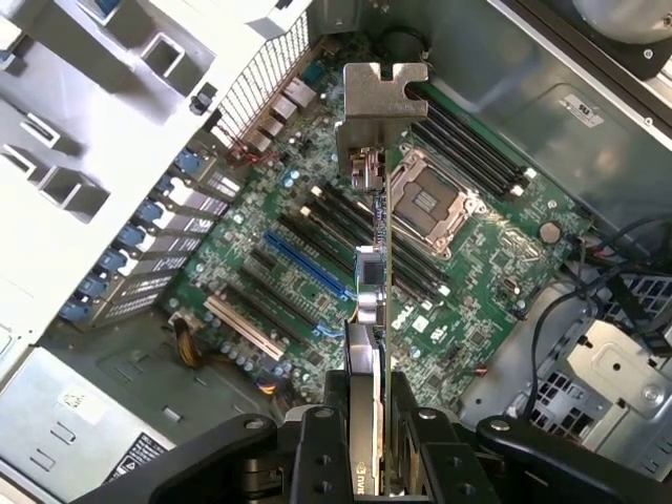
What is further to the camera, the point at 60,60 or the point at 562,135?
the point at 60,60

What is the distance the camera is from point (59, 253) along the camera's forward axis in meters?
0.41

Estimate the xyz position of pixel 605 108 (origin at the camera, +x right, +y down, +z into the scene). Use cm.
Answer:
(17.3, -9.5, 26.5)

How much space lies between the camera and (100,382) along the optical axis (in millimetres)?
250

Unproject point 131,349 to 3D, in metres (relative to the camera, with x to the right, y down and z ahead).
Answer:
(-0.153, 0.069, 0.308)

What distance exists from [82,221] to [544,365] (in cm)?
47.9

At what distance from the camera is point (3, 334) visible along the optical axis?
23.8 centimetres

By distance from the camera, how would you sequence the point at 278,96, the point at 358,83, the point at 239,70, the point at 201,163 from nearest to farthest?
the point at 358,83 < the point at 239,70 < the point at 201,163 < the point at 278,96

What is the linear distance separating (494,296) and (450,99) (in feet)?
0.63

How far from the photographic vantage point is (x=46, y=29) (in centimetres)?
29.1

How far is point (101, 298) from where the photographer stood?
0.28 meters

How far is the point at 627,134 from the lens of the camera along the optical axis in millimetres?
276

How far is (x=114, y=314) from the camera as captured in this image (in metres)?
0.31

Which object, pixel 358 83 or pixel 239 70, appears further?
pixel 239 70

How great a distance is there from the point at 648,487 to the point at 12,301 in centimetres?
50.4

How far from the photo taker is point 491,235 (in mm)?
394

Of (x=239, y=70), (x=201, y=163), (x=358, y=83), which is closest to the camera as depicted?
(x=358, y=83)

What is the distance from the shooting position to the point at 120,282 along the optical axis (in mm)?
279

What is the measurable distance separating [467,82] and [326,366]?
286 mm

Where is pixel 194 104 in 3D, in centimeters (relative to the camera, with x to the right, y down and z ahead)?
(-8.1, -8.7, 23.6)

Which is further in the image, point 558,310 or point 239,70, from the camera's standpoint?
point 558,310

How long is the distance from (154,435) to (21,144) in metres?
0.32

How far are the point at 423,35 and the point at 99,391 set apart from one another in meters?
0.35
